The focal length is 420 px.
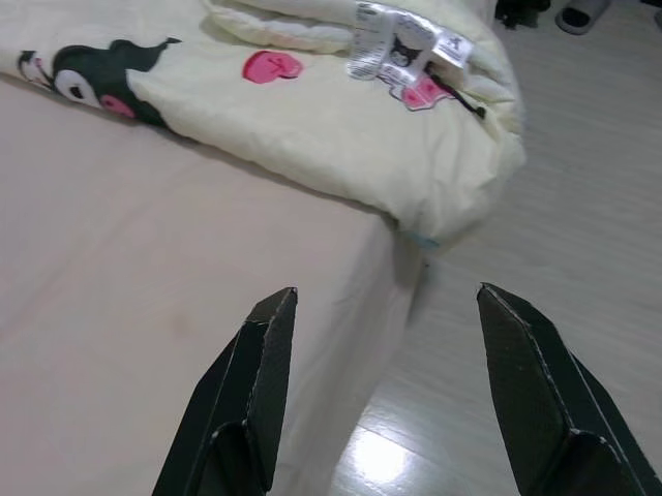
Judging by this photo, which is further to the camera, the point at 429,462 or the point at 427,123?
the point at 429,462

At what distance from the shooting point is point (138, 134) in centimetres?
54.2

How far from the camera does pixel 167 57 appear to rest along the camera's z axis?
21.05 inches

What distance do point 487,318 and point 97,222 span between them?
1.597ft

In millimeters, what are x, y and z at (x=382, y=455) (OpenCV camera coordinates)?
(82, 360, 725)

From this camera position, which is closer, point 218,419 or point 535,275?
point 218,419

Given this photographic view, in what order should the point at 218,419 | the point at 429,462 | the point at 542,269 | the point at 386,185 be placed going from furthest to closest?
the point at 542,269 → the point at 429,462 → the point at 386,185 → the point at 218,419

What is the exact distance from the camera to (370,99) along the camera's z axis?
1.636 feet

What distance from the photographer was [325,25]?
535mm

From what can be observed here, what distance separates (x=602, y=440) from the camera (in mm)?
65

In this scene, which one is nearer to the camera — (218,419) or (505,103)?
(218,419)

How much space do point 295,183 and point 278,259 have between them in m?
0.102

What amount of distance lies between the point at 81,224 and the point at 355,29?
402 millimetres

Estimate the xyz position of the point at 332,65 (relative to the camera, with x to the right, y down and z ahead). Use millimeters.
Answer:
(-3, -227, 526)

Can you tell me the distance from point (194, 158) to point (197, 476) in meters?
0.506

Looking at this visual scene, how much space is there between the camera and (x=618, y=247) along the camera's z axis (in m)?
0.913

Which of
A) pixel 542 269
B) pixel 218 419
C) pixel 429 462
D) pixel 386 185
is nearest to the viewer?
pixel 218 419

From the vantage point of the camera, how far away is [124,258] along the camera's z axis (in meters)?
0.455

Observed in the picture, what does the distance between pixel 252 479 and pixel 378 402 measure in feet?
2.394

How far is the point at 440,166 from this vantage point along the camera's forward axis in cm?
47.7

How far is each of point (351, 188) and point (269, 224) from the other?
101 mm

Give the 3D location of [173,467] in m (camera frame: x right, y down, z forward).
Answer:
(-0.024, 0.033, 0.063)

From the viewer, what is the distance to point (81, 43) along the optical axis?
55.4 centimetres
